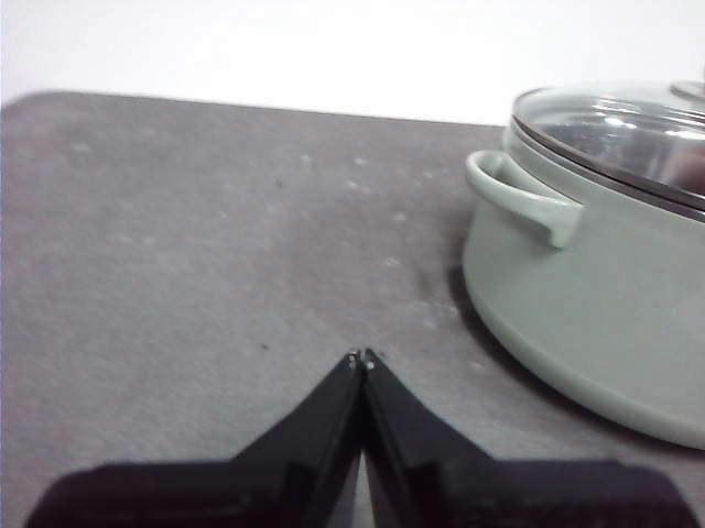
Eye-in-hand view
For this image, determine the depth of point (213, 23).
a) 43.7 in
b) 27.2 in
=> b) 27.2 in
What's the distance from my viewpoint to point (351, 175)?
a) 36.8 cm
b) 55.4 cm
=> b) 55.4 cm
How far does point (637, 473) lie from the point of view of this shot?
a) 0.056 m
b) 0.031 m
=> a) 0.056 m
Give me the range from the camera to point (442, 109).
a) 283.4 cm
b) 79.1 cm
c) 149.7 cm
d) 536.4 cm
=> b) 79.1 cm
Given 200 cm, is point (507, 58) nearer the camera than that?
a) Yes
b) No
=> a) Yes
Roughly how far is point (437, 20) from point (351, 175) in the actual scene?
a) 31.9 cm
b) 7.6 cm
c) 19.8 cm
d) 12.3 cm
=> a) 31.9 cm
